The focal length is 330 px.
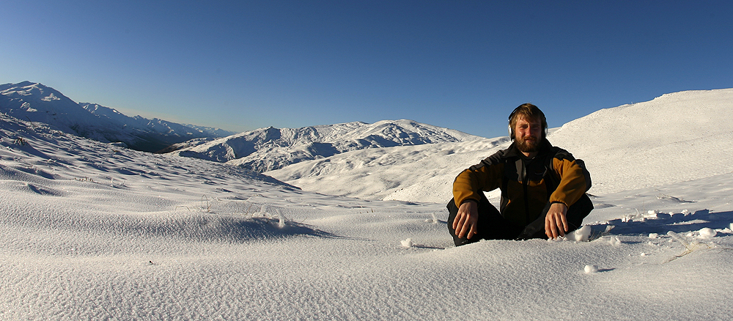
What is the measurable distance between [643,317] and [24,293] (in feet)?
5.77

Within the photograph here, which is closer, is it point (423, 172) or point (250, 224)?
point (250, 224)

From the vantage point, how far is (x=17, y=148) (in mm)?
7484

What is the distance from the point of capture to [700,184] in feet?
20.9

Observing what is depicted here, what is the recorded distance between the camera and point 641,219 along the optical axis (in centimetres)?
251

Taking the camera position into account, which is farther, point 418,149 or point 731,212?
point 418,149

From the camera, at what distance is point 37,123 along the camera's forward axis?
15516 mm

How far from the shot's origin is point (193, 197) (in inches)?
179

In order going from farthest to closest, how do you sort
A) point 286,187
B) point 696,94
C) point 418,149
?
1. point 418,149
2. point 696,94
3. point 286,187

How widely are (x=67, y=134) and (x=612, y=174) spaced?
20.0m

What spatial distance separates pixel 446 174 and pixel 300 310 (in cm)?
2106

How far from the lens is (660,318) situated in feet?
2.86

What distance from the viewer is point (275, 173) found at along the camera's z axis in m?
44.9

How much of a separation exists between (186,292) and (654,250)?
79.7 inches

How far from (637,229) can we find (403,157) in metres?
40.6

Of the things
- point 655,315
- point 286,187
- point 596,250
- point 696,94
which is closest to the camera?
point 655,315

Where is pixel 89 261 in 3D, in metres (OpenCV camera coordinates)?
(-1.14, 0.42, 1.35)

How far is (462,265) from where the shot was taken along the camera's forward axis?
1.43 metres

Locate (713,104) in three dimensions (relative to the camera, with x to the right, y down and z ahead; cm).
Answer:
(1658, -268, 1563)

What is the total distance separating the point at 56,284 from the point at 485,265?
1.55 meters

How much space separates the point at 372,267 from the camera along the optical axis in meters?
1.44

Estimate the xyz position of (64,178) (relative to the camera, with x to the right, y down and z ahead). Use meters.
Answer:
(-4.61, 0.27, 4.98)

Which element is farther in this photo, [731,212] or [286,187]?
[286,187]
